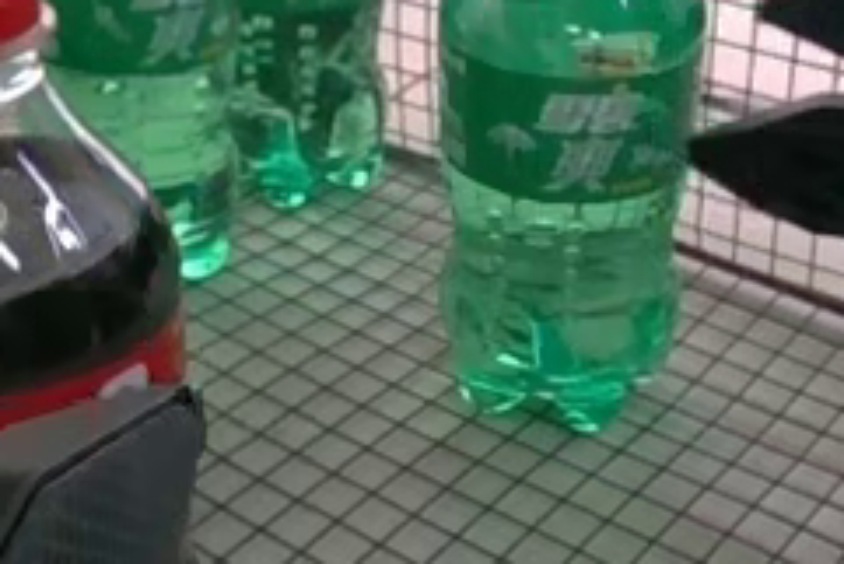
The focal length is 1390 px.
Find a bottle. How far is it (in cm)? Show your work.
Location: (569, 117)
Edges: (439, 91), (698, 91)
Size in pixels = 698 - 439 = 259 px
Actual size ≈ 5.8 cm
Distance from the camera = focal length × actual size / size in pixels = 1390 × 5.8 / 259 = 31.1 cm
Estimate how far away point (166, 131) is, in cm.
36.1
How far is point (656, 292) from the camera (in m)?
0.341
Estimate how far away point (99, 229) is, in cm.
20.7
